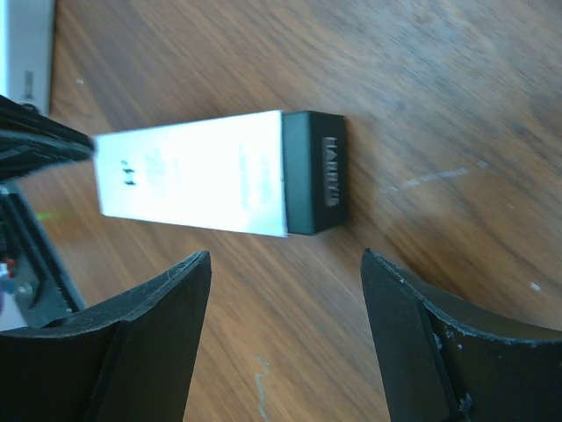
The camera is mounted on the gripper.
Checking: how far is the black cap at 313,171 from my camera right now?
Approx. 146 mm
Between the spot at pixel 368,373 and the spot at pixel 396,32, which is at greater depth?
The spot at pixel 368,373
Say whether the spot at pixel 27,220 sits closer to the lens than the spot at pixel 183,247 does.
No
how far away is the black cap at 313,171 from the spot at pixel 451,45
Approx. 74 mm
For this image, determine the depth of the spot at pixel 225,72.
Approx. 204 mm
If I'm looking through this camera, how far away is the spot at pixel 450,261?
Approx. 151 mm
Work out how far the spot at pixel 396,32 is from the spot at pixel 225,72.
Approx. 102 mm
